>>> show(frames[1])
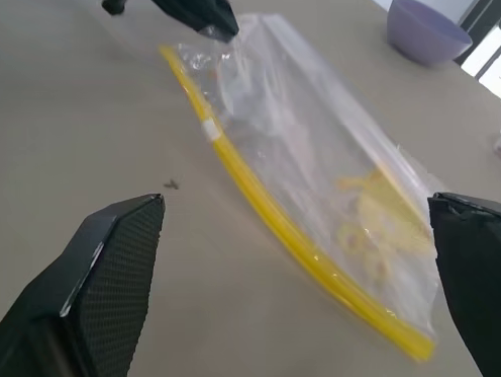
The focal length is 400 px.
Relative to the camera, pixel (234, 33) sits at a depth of 0.264 m.
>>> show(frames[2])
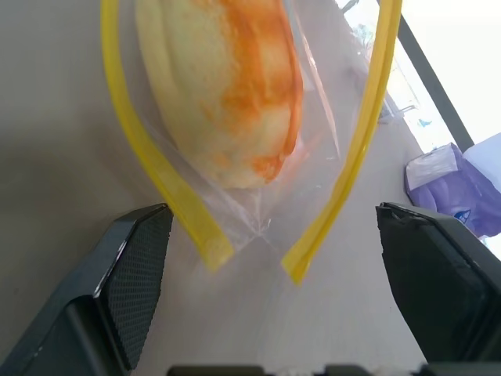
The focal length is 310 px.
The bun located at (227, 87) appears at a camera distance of 0.087 m.
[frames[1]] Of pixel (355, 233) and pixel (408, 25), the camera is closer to pixel (355, 233).
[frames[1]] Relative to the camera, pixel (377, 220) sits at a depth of 0.286 m.
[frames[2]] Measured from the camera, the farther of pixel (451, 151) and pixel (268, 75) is pixel (451, 151).
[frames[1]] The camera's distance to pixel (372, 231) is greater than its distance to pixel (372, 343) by 0.061 m.
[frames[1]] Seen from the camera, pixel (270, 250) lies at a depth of 0.232 m.
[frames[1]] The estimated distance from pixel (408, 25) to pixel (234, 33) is 0.382 m.
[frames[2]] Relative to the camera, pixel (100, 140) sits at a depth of 0.097 m.
